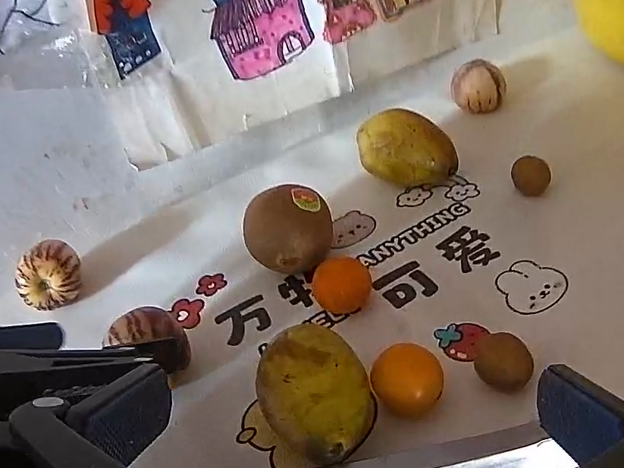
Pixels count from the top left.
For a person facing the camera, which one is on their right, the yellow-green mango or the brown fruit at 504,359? The yellow-green mango
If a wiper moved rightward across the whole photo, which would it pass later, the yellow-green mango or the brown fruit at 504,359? The brown fruit
